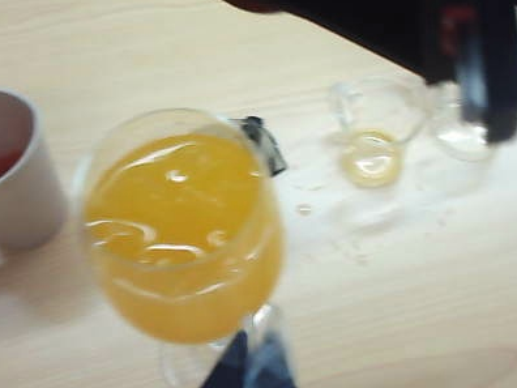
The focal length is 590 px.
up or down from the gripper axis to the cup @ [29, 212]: down
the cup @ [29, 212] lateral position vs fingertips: left 6.5 inches
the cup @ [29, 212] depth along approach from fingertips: 8.9 inches
